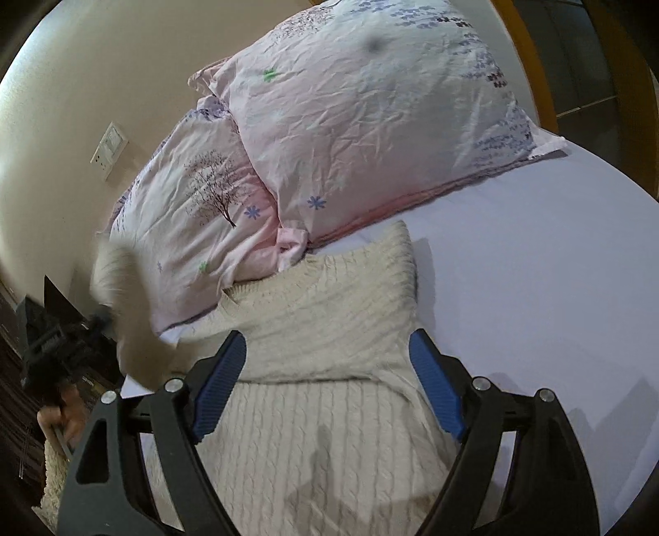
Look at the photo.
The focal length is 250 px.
Query: Locate any pink pillows with one point.
Result: (349,132)
Query: how far is the pale sheet at pixel (535,289) from the surface at (307,313) in real life
[m] Roughly is fine. Digits only.
Result: 0.24
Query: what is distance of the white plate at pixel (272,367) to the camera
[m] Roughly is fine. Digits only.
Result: not in the image
Query: Is there a cream knit sweater in view?
Result: yep
